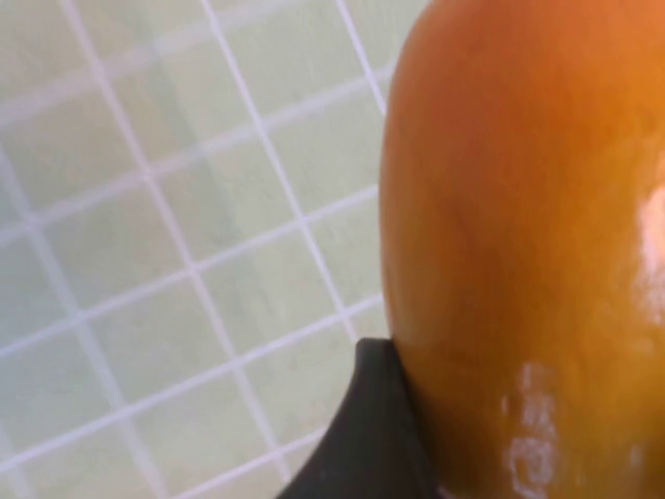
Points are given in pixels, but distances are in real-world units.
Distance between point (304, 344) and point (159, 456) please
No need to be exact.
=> 0.07 m
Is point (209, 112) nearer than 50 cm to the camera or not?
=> Yep
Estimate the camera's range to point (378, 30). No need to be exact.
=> 0.25 m
